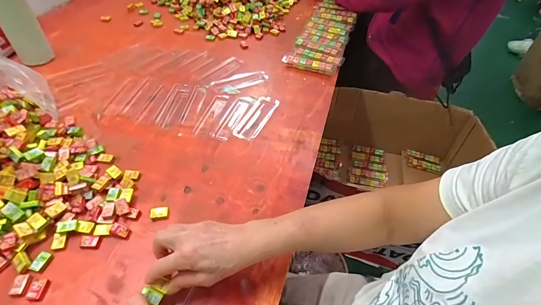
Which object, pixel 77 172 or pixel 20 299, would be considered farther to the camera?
pixel 77 172

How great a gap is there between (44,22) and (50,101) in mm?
455

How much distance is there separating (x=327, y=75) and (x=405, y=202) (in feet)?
1.489

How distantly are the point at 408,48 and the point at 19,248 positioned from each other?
1130mm

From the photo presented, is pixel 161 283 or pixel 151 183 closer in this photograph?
pixel 161 283

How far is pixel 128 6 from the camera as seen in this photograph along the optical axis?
93.9 cm

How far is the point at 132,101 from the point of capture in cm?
65.0

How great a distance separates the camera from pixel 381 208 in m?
0.381

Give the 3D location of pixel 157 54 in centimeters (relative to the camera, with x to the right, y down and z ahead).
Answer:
(-30.2, -26.3, 78.6)

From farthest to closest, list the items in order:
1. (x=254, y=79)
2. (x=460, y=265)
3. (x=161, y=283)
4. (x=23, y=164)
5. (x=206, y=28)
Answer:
(x=206, y=28)
(x=254, y=79)
(x=23, y=164)
(x=161, y=283)
(x=460, y=265)

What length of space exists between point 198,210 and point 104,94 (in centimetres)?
38.5

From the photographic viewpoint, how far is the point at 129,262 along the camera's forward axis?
0.429 metres

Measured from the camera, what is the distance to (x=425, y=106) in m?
0.982

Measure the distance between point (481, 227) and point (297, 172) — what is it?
0.326 meters

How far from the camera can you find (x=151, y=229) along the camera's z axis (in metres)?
0.461

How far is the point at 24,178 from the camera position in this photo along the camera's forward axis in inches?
18.31

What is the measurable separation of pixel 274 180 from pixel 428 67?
848 millimetres

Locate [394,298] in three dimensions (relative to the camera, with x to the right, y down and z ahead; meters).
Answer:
(0.137, 0.161, 0.325)

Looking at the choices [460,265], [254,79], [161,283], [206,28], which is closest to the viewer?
[460,265]

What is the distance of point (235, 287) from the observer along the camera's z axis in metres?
0.420

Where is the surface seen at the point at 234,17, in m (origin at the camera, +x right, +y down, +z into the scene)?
(-0.108, -0.404, 0.874)

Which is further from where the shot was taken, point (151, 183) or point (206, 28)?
point (206, 28)

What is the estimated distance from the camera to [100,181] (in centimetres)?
49.9
